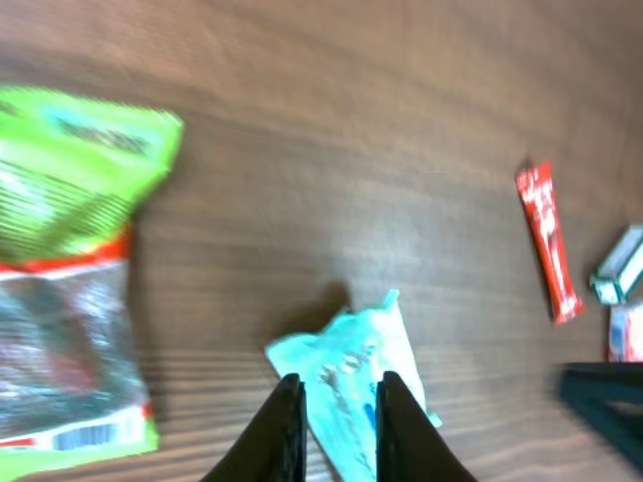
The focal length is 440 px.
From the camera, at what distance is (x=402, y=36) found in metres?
0.28

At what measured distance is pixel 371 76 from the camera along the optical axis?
0.881 feet

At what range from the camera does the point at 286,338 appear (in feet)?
0.84

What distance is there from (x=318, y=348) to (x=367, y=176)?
0.11 m

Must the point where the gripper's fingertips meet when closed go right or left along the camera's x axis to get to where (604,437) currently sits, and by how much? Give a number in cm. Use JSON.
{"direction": "right", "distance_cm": 12.0}

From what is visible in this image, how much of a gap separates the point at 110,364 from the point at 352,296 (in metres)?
0.14

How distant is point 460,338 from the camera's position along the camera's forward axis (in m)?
0.33

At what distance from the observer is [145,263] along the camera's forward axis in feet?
0.70

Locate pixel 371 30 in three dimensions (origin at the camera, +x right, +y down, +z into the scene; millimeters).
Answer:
(31, -130, 266)

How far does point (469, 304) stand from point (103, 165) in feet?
0.89

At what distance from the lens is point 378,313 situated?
9.59 inches

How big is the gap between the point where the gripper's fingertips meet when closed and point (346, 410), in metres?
0.17

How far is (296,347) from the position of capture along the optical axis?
0.784 ft

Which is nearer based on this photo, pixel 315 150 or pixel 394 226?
pixel 315 150

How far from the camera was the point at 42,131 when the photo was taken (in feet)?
0.52

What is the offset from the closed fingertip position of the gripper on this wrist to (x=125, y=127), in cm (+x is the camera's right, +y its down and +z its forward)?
(-7.7, -7.6, 7.1)

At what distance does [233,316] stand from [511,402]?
276mm

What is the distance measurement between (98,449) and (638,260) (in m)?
0.48

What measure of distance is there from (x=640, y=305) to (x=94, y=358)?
499 millimetres

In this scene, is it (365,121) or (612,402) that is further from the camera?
(365,121)

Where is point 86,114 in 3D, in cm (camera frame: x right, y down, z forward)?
(-8.5, -4.6, 16.1)

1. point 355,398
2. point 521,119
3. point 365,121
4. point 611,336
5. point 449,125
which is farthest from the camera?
point 611,336

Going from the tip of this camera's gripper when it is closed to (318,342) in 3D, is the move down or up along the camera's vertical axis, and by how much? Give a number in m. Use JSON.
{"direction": "down", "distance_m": 0.022}

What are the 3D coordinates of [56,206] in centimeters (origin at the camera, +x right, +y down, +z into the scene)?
(-9.8, -1.3, 16.5)

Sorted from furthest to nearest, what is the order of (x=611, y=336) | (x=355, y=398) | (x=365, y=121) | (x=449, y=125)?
(x=611, y=336) > (x=449, y=125) > (x=365, y=121) > (x=355, y=398)

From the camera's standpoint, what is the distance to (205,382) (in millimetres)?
234

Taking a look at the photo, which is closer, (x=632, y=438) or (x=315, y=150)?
(x=632, y=438)
